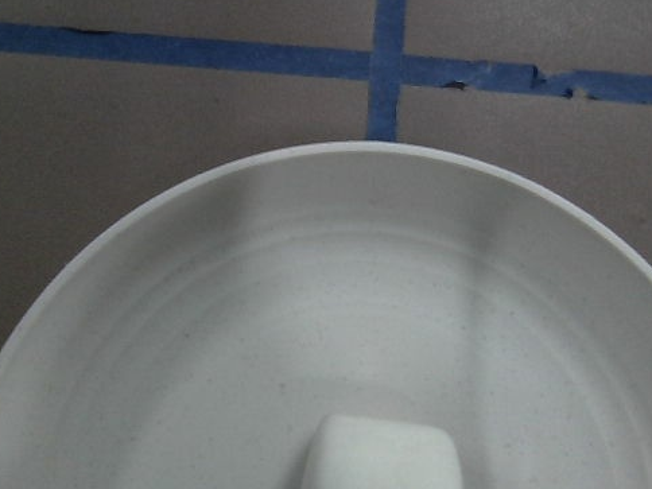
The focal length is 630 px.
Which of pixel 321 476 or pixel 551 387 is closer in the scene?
pixel 321 476

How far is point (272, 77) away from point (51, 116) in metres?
0.070

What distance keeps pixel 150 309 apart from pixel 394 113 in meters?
0.094

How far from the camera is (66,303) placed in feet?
0.529

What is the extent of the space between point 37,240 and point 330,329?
0.303ft

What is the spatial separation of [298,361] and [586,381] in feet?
0.266

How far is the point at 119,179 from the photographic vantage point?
0.631 ft

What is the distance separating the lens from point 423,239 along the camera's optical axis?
180 mm

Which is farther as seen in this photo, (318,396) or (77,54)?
(77,54)

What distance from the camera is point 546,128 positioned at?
0.642ft

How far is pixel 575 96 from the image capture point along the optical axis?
0.649 feet

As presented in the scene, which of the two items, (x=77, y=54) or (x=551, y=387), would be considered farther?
(x=77, y=54)

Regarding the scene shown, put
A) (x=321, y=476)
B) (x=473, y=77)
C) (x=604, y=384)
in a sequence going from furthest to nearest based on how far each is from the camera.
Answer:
(x=473, y=77) → (x=604, y=384) → (x=321, y=476)

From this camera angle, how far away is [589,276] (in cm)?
16.8

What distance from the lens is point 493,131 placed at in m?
0.195

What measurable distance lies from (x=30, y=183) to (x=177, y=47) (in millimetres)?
62

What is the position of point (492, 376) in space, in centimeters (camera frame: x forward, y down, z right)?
(17.8, 3.8, 4.7)

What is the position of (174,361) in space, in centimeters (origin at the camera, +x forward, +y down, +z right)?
(17.6, 3.3, -4.3)

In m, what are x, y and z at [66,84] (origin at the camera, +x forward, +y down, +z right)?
(0.198, -0.050, -0.081)

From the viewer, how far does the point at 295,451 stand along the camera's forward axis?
0.174 m

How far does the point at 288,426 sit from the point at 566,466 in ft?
0.256

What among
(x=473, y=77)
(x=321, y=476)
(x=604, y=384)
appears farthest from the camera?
(x=473, y=77)

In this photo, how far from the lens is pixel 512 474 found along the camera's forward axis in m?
0.172
